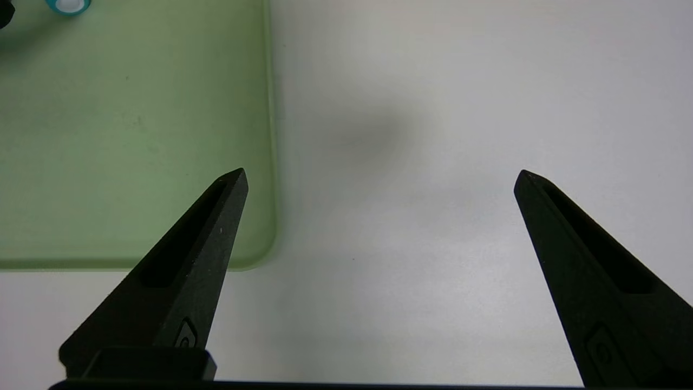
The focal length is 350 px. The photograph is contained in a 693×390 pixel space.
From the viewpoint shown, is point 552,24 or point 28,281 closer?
point 552,24

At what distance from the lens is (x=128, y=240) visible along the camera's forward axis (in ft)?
0.904

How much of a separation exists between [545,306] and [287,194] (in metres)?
0.205

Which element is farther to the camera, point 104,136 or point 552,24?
point 104,136

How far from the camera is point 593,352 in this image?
0.266ft

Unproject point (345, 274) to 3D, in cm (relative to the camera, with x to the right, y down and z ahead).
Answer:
(-0.3, 5.6, 26.4)

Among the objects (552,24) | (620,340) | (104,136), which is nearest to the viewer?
(620,340)

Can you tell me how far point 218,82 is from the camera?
262 mm

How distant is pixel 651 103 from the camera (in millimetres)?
240

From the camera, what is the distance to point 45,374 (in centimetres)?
29.0

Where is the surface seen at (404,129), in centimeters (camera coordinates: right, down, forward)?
(4.0, -5.1, 25.5)

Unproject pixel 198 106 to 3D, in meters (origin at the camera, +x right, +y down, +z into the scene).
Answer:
(-0.113, -0.070, 0.264)

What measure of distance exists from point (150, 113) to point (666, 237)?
383 millimetres

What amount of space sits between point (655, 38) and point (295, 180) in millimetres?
266

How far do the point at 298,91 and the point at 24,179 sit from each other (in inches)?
9.07

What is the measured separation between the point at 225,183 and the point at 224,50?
188 mm

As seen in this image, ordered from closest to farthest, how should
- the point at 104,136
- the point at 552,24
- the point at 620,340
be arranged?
the point at 620,340, the point at 552,24, the point at 104,136

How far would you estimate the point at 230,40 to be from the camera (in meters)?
0.259

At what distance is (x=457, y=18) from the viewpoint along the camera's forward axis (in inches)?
9.74

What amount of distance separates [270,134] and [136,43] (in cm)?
12.2

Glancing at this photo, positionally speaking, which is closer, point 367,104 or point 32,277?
point 367,104

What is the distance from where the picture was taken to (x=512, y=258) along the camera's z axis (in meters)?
0.253

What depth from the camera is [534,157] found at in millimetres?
248
